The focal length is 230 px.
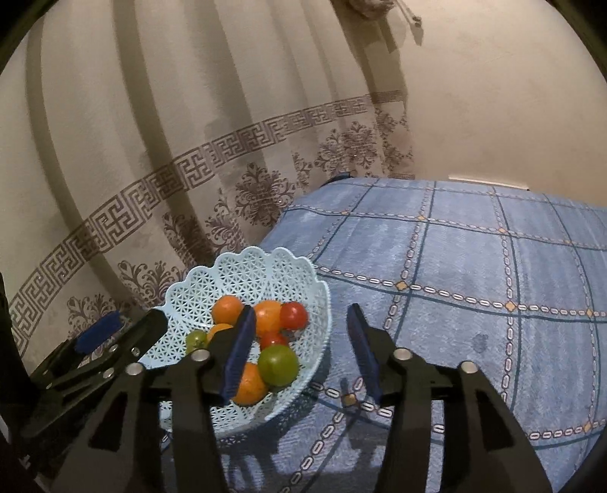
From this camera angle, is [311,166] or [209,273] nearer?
[209,273]

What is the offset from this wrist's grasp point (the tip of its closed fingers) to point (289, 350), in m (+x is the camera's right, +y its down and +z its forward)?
(-0.011, 0.041, 0.042)

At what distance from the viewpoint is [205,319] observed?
0.266m

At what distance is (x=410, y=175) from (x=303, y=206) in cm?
78.9

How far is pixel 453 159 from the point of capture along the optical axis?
81.6cm

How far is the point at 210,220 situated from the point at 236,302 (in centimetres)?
13.2

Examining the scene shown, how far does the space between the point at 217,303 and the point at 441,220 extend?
314 millimetres

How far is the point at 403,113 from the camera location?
806mm

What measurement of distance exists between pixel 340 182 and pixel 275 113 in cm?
20.6

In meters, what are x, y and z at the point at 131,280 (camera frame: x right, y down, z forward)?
(-0.213, 0.037, 0.235)

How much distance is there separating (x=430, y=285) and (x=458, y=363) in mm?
92

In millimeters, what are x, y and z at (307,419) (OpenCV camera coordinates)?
(5, 136, 153)

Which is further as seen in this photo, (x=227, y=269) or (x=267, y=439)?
(x=227, y=269)

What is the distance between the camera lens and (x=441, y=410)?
4.88 inches

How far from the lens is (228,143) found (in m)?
0.384

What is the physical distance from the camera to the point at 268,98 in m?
0.363

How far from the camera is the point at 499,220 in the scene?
251mm

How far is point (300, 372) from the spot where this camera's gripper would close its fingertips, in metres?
0.071

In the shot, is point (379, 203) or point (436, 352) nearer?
point (436, 352)

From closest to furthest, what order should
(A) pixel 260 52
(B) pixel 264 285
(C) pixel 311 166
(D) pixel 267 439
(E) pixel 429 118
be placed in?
(D) pixel 267 439 < (B) pixel 264 285 < (A) pixel 260 52 < (C) pixel 311 166 < (E) pixel 429 118

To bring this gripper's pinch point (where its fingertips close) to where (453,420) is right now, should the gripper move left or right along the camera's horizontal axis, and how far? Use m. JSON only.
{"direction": "right", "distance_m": 0.048}

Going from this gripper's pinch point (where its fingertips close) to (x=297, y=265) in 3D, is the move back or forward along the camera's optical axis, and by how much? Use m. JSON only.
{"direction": "forward", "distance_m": 0.107}

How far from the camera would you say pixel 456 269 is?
0.220 metres

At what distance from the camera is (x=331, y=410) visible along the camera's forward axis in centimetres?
15.5

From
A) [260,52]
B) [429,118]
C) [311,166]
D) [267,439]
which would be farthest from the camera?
[429,118]

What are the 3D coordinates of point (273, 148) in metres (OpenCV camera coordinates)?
(-0.051, -0.188, 0.399)

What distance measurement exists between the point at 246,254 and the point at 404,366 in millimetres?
235
